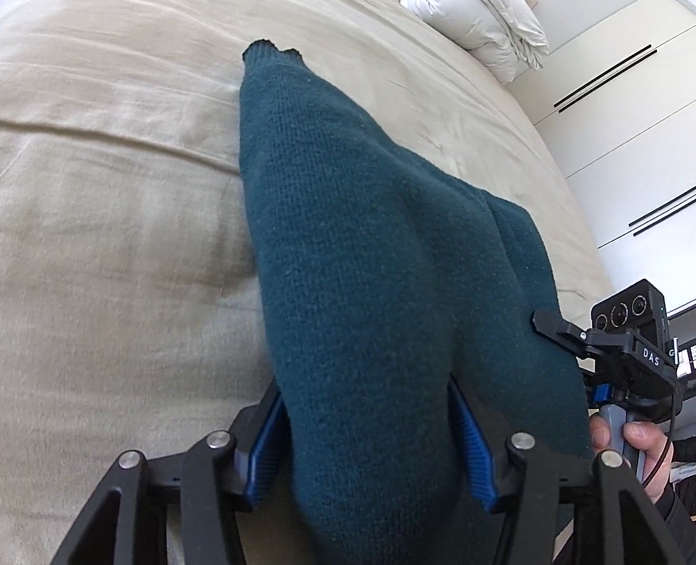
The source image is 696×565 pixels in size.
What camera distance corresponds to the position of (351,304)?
8.8 centimetres

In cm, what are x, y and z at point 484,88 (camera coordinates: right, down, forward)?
(36.1, -53.2, 71.0)

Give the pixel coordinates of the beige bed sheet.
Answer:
(76, 192)

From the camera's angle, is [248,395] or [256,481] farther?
[248,395]

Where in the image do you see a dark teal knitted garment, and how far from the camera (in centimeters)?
(366, 245), 9.7 centimeters

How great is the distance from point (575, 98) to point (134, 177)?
2393 mm

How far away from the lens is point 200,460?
0.064 meters

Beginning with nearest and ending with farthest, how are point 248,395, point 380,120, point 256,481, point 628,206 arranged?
point 256,481 < point 248,395 < point 380,120 < point 628,206

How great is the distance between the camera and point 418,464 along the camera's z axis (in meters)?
0.077

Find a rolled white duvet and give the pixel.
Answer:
(471, 9)

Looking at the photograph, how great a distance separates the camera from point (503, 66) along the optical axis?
3.368ft

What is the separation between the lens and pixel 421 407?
3.34 inches

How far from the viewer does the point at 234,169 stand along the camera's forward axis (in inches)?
5.29

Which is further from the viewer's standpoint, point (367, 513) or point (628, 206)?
point (628, 206)

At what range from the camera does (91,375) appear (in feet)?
0.228

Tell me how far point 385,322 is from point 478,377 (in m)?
0.063

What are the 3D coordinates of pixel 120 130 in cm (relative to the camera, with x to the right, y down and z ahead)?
(-9.7, -6.5, 10.2)

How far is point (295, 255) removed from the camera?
3.67 inches

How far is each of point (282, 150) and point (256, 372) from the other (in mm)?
78

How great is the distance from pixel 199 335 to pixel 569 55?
8.716 feet
